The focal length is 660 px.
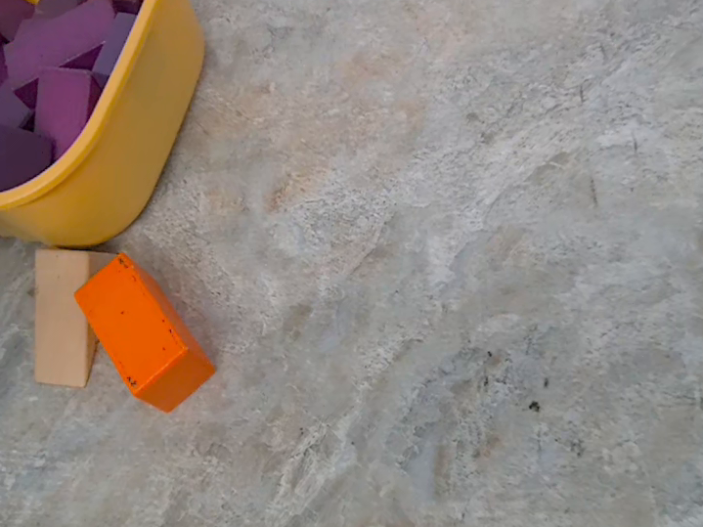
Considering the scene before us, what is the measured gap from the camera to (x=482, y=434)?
281 millimetres

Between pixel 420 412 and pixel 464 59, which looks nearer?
pixel 420 412

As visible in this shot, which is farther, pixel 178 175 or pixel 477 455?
pixel 178 175

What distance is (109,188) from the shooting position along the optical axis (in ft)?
1.077

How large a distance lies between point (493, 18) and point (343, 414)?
0.707 feet

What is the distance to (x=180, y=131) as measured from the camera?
0.386m

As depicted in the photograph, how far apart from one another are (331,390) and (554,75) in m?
0.188

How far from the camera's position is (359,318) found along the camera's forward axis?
316mm

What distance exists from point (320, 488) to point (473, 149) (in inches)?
6.83

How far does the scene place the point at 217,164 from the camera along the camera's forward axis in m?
0.371

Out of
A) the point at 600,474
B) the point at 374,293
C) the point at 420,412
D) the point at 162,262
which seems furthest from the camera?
the point at 162,262

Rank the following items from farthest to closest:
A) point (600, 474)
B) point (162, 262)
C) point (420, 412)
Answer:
point (162, 262), point (420, 412), point (600, 474)

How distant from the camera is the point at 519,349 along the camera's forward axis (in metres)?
0.293

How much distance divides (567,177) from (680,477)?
139 millimetres

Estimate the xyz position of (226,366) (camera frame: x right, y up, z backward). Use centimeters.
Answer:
(-6.1, -4.8, -32.1)

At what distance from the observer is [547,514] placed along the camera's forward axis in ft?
0.858

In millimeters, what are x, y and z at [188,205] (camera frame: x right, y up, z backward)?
(-87, 27, -363)

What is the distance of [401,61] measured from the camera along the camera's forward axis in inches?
14.65

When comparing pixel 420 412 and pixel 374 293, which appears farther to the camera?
pixel 374 293

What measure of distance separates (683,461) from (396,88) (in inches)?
8.78

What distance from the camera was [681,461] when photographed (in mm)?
258

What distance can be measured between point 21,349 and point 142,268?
0.084 m

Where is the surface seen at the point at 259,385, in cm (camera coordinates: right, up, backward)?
(-4.4, -5.6, -31.3)
